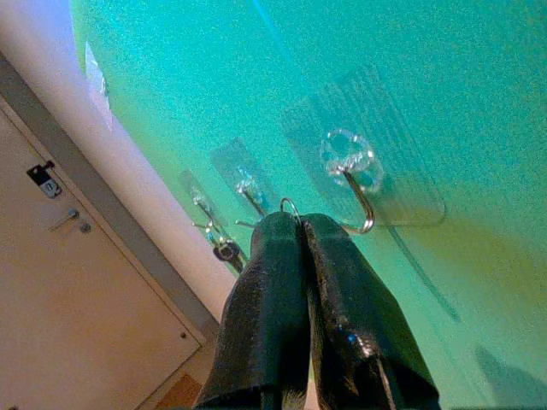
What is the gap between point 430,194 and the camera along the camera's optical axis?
4.14 inches

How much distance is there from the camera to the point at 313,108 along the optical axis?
11.9cm

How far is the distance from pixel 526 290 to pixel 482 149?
4.8 cm

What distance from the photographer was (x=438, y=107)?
0.087 meters

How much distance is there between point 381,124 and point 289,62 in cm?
3.7

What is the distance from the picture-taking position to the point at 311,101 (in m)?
0.118

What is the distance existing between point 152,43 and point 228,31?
3.12 inches

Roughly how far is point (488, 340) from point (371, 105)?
0.099 metres

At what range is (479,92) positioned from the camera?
78 millimetres

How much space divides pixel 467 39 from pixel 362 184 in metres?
0.058

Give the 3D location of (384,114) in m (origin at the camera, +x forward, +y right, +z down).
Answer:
(0.100, 0.032, -0.025)

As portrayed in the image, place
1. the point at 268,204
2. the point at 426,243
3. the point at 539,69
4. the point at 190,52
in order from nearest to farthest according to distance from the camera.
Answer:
the point at 539,69, the point at 426,243, the point at 190,52, the point at 268,204

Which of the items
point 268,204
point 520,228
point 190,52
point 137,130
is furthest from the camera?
point 137,130

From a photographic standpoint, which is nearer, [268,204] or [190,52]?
[190,52]

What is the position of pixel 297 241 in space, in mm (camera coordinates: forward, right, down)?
(84, 6, 10)

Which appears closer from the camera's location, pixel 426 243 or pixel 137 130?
pixel 426 243

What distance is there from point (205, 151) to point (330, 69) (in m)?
0.131

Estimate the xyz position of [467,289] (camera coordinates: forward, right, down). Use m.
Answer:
(0.119, 0.067, 0.031)

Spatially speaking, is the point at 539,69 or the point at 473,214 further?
the point at 473,214

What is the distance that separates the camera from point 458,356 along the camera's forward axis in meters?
0.149

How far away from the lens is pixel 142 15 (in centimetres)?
17.4

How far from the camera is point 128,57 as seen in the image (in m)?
0.227

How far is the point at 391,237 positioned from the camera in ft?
0.428
